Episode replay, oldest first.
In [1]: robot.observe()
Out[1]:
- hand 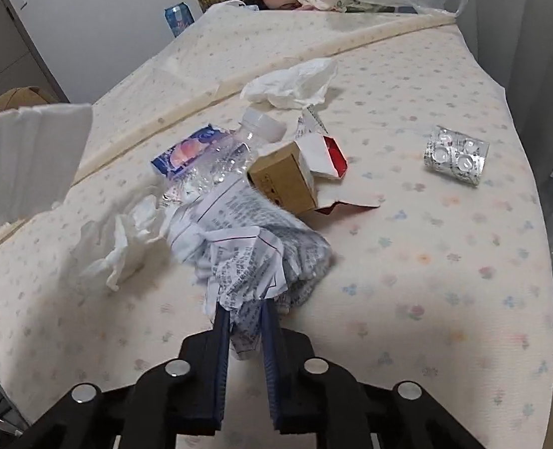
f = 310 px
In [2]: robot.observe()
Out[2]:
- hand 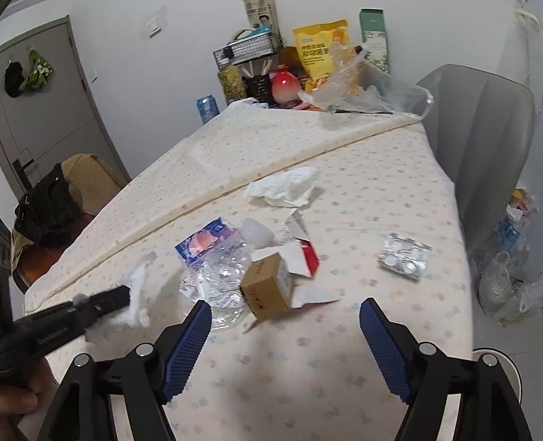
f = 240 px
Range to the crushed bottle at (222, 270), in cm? 22.0
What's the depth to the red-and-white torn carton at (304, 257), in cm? 20.5
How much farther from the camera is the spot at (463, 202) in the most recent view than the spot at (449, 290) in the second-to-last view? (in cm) 42.2
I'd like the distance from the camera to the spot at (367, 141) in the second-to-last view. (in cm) 23.1
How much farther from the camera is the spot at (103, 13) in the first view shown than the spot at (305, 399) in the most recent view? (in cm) 86.9
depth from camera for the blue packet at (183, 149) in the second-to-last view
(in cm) 25.8
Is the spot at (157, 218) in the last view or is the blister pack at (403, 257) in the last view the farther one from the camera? spot at (157, 218) in the last view
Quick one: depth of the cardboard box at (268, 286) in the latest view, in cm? 15.7
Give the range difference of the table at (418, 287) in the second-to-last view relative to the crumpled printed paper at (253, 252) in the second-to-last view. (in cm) 2.4
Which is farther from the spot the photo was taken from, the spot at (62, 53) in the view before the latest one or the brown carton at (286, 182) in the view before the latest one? spot at (62, 53) in the view before the latest one
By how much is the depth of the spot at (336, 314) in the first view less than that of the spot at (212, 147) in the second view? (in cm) 41.1
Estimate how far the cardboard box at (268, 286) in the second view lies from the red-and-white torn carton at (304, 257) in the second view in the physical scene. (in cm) 5.8
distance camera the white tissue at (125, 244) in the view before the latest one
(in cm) 17.6
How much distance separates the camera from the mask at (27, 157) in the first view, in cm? 13.2
